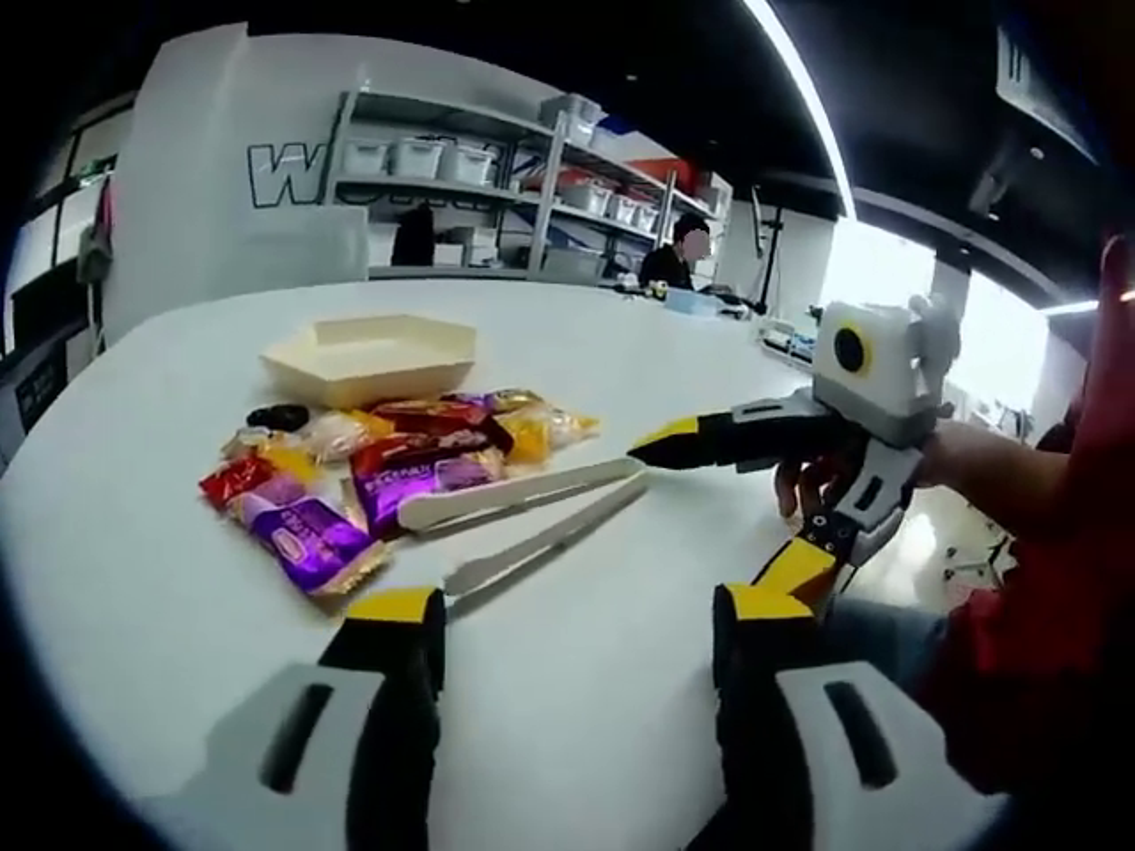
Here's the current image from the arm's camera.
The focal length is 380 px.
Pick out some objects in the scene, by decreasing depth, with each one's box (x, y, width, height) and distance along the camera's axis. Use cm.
- white storage bin: [633, 202, 27, 30]; 306.3 cm
- white storage bin: [607, 195, 31, 32]; 278.7 cm
- white storage bin: [560, 183, 52, 33]; 259.4 cm
- white storage bin: [543, 246, 62, 36]; 233.7 cm
- white storage bin: [539, 94, 64, 53]; 209.6 cm
- white storage bin: [438, 144, 59, 42]; 173.9 cm
- white storage bin: [392, 138, 53, 41]; 155.3 cm
- metal storage shelf: [333, 174, 206, 30]; 152.7 cm
- white storage bin: [344, 140, 46, 36]; 141.1 cm
- beige hexagonal tray: [261, 316, 216, 92]; 31.5 cm
- red candy packet: [371, 401, 142, 53]; 22.9 cm
- purple candy packet: [351, 456, 147, 83]; 15.4 cm
- purple candy packet: [231, 475, 156, 121]; 11.6 cm

